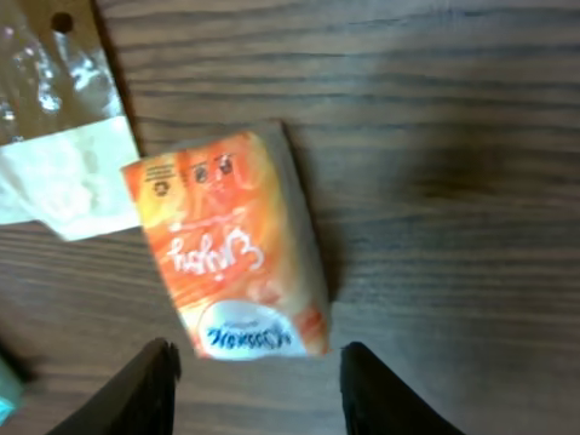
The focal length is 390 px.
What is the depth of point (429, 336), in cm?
13.8
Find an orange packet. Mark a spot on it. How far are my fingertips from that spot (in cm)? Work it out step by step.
Where the fingertips would meet: pixel (267, 360), depth ≈ 9.5 cm
Orange packet: pixel (216, 192), depth ≈ 11.1 cm
Forward = object depth - fingertip depth = 11.1 - 9.5 = 1.6 cm
Right of the fingertips ≈ -1.4 cm
Down from the fingertips ≈ -4.2 cm
Total distance = sqrt(forward^2 + right^2 + down^2) = sqrt(1.6^2 + (-1.4)^2 + (-4.2)^2) = 4.7 cm
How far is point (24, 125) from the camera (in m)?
0.146
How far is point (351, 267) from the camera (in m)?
0.140
